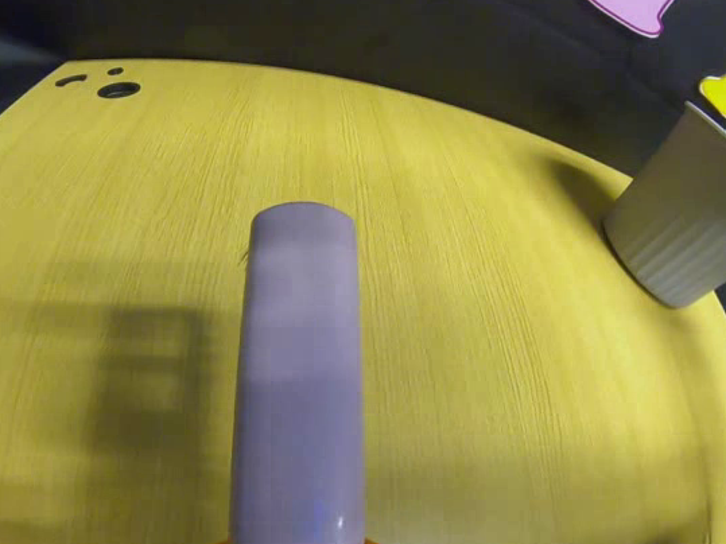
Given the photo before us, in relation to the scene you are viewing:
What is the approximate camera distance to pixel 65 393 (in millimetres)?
196

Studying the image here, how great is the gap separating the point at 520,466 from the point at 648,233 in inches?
15.23

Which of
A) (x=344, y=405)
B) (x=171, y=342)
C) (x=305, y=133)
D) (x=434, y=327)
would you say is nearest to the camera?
(x=344, y=405)

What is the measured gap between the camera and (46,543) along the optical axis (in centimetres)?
13.6

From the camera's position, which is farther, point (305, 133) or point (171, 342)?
point (305, 133)

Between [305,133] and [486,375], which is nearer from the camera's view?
[486,375]

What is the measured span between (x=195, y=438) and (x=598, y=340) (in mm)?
374

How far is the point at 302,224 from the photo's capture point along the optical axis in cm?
14.2

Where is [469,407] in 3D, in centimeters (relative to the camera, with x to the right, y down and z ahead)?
(7.7, 10.3, 28.1)

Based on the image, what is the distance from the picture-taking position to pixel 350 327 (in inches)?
5.05

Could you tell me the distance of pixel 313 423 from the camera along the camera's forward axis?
105 mm

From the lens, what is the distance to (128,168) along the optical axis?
33.3 cm

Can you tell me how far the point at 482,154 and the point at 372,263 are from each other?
1.010ft

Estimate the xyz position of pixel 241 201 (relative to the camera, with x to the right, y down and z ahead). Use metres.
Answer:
(-0.097, -0.069, 0.342)

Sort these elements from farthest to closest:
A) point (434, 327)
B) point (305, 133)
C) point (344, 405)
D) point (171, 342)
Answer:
point (305, 133)
point (434, 327)
point (171, 342)
point (344, 405)

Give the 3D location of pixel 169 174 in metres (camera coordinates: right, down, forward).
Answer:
(-0.163, -0.103, 0.341)

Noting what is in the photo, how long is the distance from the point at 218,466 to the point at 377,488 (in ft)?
0.311

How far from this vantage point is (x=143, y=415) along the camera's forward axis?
206mm

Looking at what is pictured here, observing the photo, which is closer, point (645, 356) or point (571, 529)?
point (571, 529)

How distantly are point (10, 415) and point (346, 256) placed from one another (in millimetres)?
221

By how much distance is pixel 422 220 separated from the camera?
39.8 centimetres

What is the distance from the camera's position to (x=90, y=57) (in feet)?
1.510

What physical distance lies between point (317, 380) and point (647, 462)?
0.383 meters
